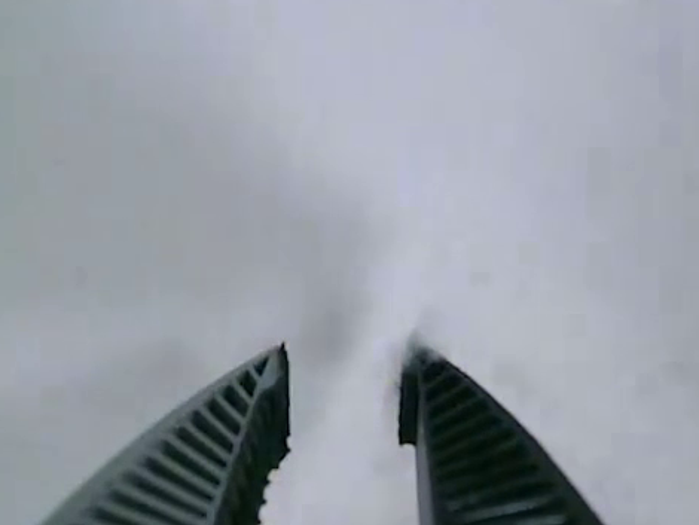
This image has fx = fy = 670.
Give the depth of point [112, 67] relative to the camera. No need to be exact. Approximately 6 inches
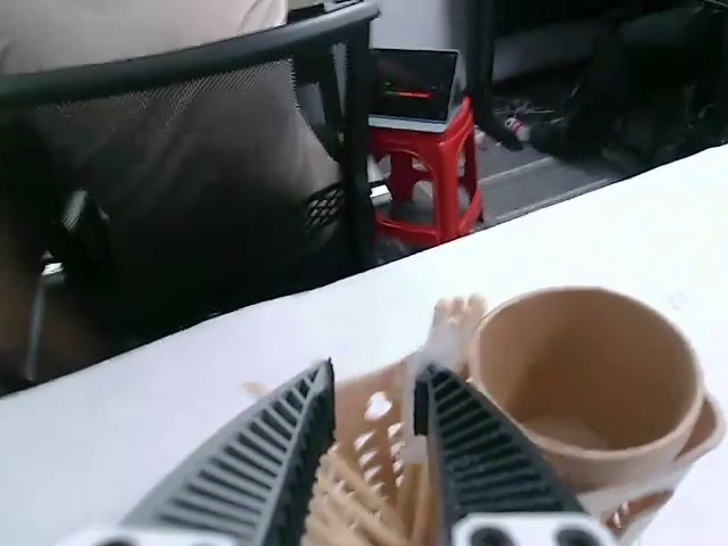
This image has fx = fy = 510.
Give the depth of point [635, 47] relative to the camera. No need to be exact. Approximately 65 inches
